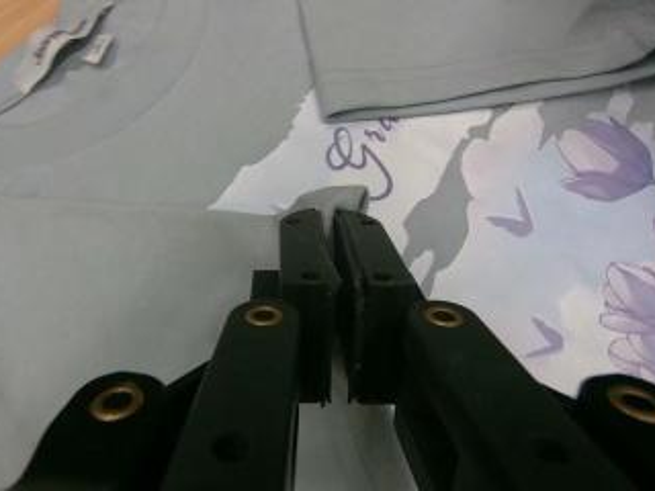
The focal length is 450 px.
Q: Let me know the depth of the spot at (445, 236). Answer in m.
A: 0.153 m
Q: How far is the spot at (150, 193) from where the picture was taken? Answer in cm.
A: 15.5 cm
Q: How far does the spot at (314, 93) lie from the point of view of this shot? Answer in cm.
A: 17.5 cm
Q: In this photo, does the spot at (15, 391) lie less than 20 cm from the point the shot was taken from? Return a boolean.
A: true
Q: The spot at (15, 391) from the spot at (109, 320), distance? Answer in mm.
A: 34 mm
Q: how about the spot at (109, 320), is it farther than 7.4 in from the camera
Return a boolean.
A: false
